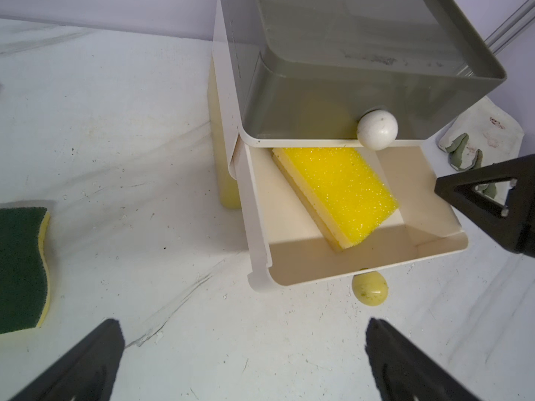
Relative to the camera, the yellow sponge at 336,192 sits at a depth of 23 centimeters.
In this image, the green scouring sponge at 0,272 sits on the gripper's left.
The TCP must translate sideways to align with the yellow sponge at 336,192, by 8 centimeters right.
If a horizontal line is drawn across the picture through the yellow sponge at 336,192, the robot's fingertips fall below it.
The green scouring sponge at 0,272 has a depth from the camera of 23 centimeters.
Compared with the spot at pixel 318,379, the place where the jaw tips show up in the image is higher.
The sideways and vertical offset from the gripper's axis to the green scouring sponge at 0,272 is 23 centimeters left and 8 centimeters down.
